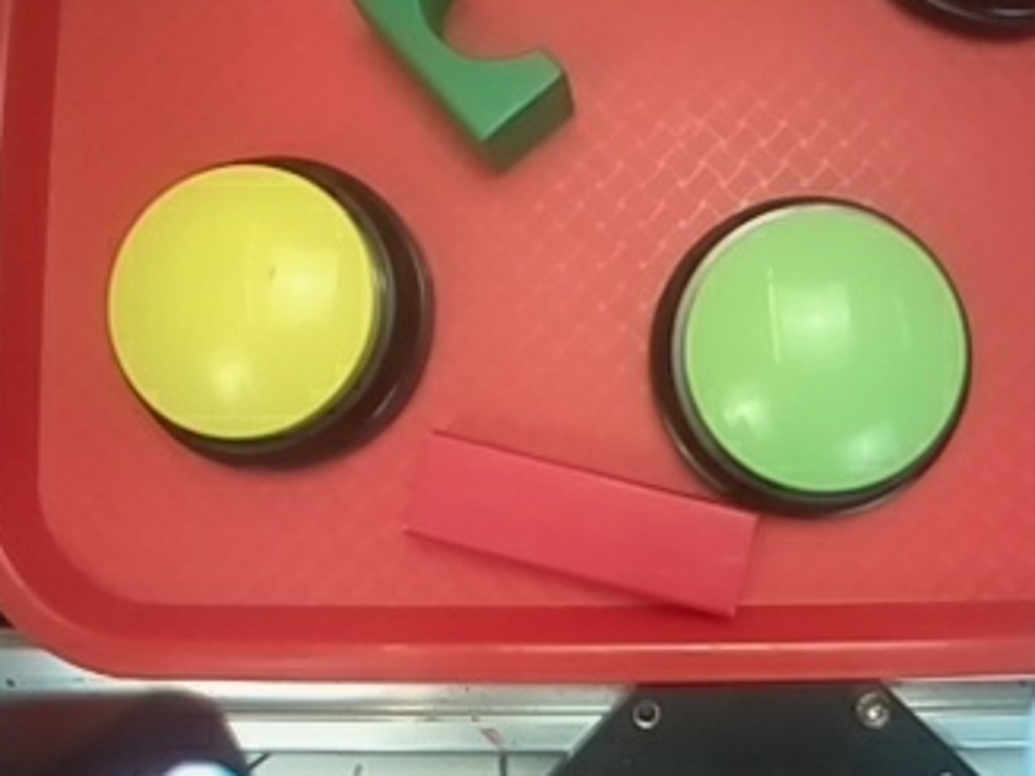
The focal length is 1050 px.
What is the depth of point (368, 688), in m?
0.290
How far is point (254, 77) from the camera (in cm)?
30.2
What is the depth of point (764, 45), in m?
0.304
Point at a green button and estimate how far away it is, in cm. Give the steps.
Location: (815, 353)
Endpoints: (717, 244), (928, 455)
Apparent span = sqrt((928 - 717)^2 + (455 - 244)^2) = 298 px
True span ≈ 7.5 cm
Depth = focal length * true span / apparent span = 1050 * 7.5 / 298 = 26.4 cm
